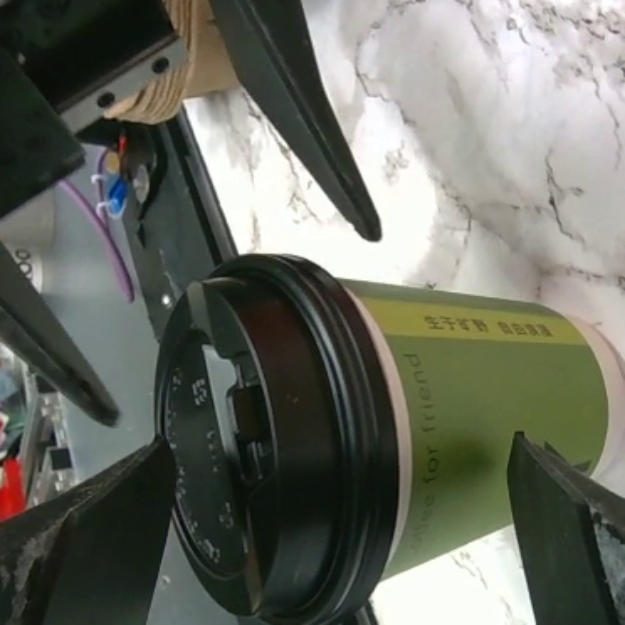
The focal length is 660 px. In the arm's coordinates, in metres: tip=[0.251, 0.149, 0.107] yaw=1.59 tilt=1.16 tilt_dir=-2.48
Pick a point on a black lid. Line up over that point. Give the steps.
Black lid: at (273, 400)
Where the gripper would land: (338, 462)
Offset right in the image ≈ 0.012 m, after correcting for the viewing angle (in raw pixels, the point is left of the landing spot)
Offset up in the image ≈ 0.017 m
Image right, in the arm's axes = (cos(yaw), sin(yaw)) = (cos(1.59), sin(1.59)) = (-0.019, 1.000)
Image up, in the arm's axes = (-sin(yaw), cos(yaw)) = (-1.000, -0.019)
Move = offset right × image right + offset up × image up = 0.012 × (-0.019, 1.000) + 0.017 × (-1.000, -0.019) = (-0.017, 0.012) m
New position = tip + move = (0.251, 0.149) + (-0.017, 0.012) = (0.234, 0.161) m
Distance to move = √((-0.017)² + 0.012²) = 0.021 m
Lined up before moving (within 0.02 m)? 0.021 ≥ 0.02, so no
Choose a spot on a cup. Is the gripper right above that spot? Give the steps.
Cup: at (340, 420)
Where the gripper would land: (338, 462)
Offset right in the image ≈ 0.016 m
Offset up in the image ≈ 0.012 m
Image right, in the arm's axes = (cos(yaw), sin(yaw)) = (cos(1.59), sin(1.59)) = (-0.019, 1.000)
Image up, in the arm's axes = (-sin(yaw), cos(yaw)) = (-1.000, -0.019)
Move = offset right × image right + offset up × image up = 0.016 × (-0.019, 1.000) + 0.012 × (-1.000, -0.019) = (-0.012, 0.016) m
New position = tip + move = (0.251, 0.149) + (-0.012, 0.016) = (0.239, 0.165) m
Distance to move = √((-0.012)² + 0.016²) = 0.02000 m
Lined up (within 0.02 m)? 0.02000 ≥ 0.02, so no
